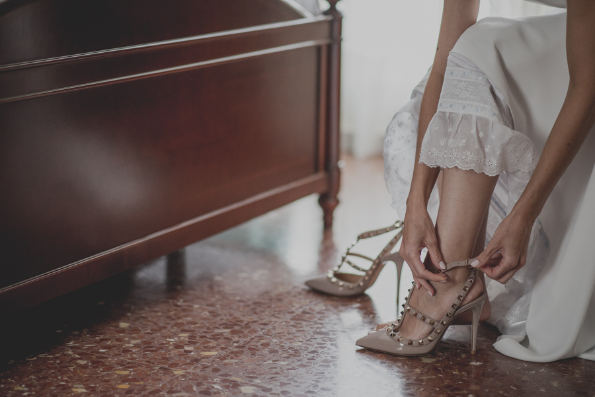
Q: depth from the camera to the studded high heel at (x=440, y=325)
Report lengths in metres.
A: 1.51 m
